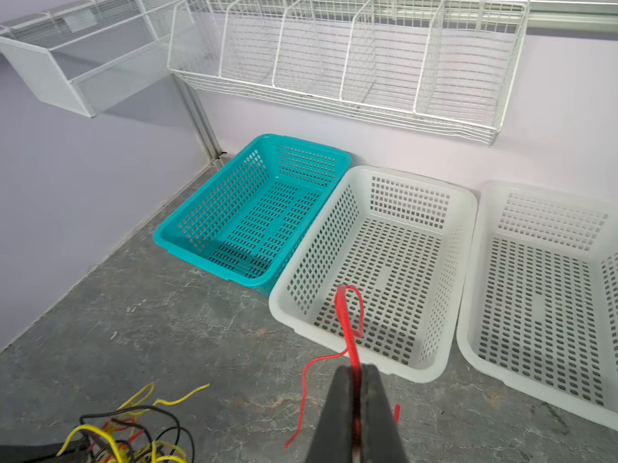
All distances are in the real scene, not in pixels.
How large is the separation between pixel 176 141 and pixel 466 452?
0.890m

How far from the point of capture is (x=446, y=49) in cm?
43.2

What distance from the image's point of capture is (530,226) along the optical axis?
0.529 meters

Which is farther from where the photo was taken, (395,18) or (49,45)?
(49,45)

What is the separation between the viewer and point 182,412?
502 millimetres

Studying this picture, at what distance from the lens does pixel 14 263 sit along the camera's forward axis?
0.650 m

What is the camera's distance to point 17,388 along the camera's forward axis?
0.587 metres

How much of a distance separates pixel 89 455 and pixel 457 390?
17.17 inches

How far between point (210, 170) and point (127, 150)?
192 mm

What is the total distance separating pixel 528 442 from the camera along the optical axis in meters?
0.377

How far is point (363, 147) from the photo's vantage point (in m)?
0.659

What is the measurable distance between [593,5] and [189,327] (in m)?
0.749

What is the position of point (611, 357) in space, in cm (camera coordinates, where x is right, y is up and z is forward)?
(45.4, -17.8, 39.5)

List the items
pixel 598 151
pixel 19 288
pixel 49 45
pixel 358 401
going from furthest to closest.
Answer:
pixel 19 288, pixel 49 45, pixel 598 151, pixel 358 401

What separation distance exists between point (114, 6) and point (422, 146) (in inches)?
26.47

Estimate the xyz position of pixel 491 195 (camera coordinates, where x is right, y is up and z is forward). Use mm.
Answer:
(350, 64, 522)

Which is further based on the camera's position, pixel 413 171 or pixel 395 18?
pixel 413 171

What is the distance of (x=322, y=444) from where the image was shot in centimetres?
6.4

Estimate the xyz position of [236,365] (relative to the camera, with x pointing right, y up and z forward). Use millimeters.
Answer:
(-113, -204, 528)

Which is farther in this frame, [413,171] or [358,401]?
[413,171]

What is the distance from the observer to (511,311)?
473mm

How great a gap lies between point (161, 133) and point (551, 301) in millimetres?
933

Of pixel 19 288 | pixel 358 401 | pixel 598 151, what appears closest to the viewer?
pixel 358 401
